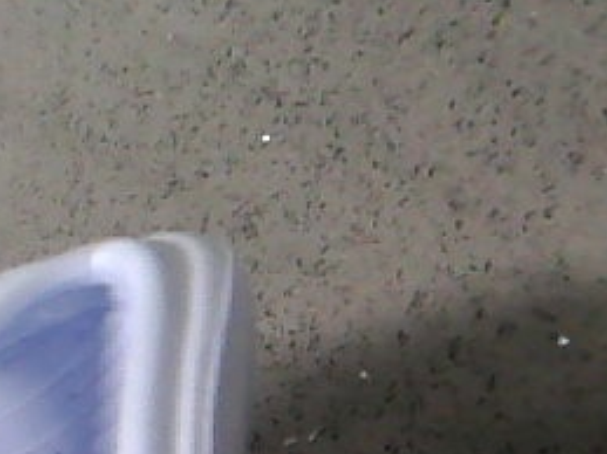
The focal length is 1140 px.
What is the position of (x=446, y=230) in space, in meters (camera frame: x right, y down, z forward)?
(0.035, 0.001, 0.291)

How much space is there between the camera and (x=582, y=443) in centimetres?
24.6

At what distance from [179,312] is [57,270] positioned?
0.103ft

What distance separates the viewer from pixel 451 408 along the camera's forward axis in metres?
0.270

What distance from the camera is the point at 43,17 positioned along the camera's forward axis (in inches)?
18.69

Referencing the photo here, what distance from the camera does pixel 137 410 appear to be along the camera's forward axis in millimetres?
108

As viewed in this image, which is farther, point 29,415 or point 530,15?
point 530,15

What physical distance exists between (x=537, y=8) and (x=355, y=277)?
0.267 feet

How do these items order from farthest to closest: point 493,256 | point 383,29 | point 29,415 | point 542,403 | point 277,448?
point 383,29, point 277,448, point 493,256, point 542,403, point 29,415

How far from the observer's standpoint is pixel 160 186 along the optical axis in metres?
0.377

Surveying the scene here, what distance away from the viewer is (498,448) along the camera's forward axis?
0.258 m

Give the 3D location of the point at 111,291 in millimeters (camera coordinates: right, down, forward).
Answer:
(-23, 8, 137)

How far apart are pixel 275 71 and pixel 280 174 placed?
1.51 inches

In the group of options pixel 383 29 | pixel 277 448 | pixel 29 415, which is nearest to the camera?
pixel 29 415

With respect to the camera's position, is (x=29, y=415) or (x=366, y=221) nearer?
(x=29, y=415)

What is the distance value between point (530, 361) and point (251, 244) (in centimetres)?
10.3

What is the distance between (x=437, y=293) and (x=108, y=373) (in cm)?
17.4

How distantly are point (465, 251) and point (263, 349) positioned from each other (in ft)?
0.215

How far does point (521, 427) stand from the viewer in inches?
10.08

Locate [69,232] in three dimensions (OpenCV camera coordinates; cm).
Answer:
(-8.3, 0.2, 40.3)

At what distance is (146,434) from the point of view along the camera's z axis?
0.106 meters

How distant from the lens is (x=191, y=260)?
0.127 metres
